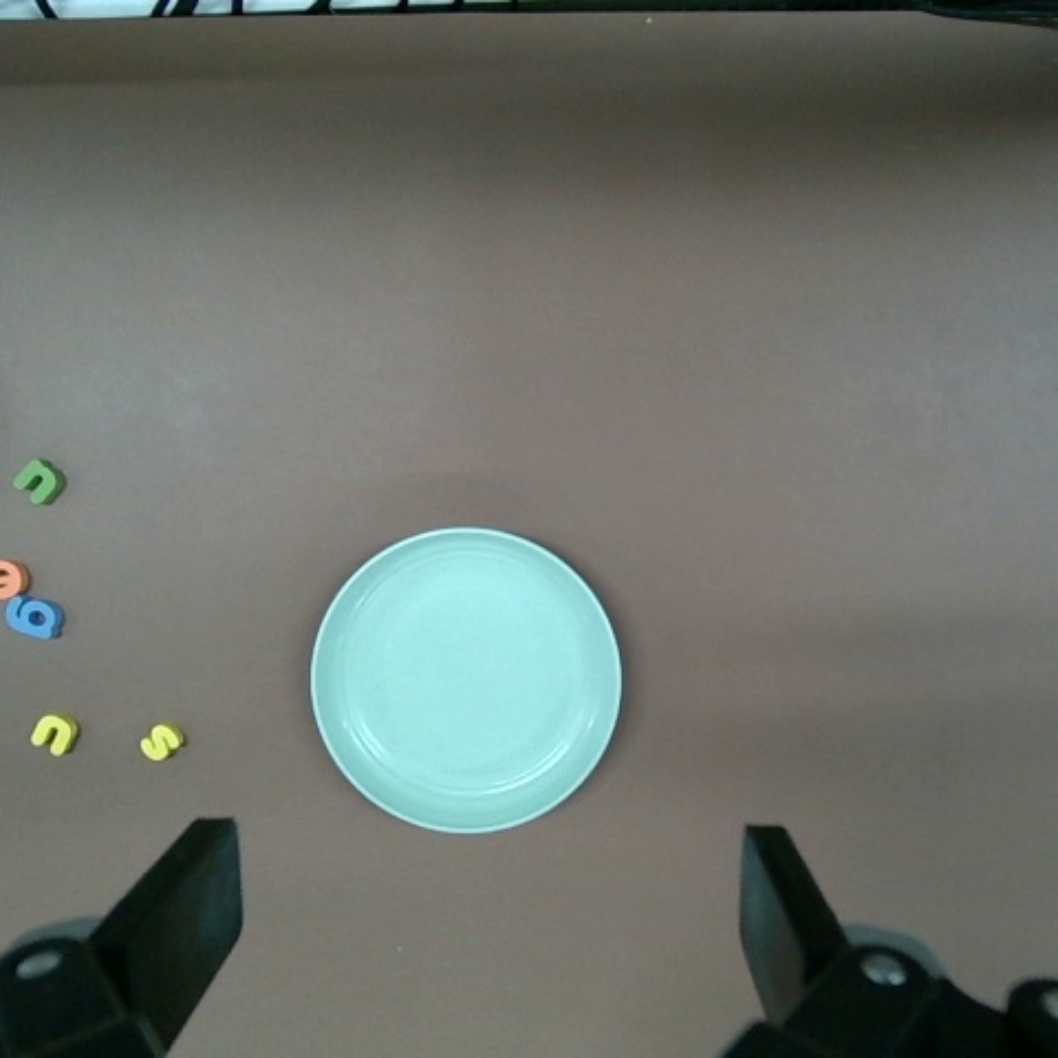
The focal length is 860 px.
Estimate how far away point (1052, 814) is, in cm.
57.9
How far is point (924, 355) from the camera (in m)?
0.560
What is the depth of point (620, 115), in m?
0.550
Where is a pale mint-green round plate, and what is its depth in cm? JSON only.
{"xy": [468, 666], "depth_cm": 56.6}
